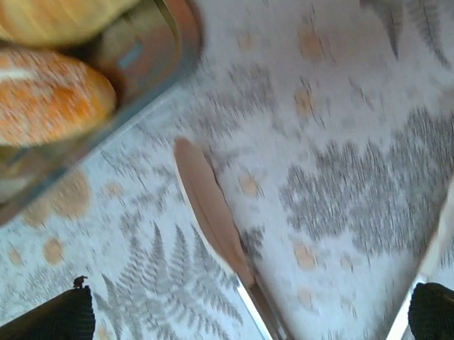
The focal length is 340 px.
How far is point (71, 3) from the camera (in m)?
0.210
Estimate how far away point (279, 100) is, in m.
0.212
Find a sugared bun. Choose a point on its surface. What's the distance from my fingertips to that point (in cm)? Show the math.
Where the fingertips would meet: pixel (253, 303), depth ≈ 9.6 cm
Sugared bun: pixel (29, 97), depth ≈ 20.8 cm
Ahead = object depth − fingertip depth = 20.8 − 9.6 = 11.2 cm
Right of the fingertips ≈ -13.7 cm
Down from the fingertips ≈ -9.0 cm
Distance = √(ahead² + right² + down²) = √(11.2² + (-13.7)² + (-9.0)²) = 19.9 cm
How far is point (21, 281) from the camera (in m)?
0.296
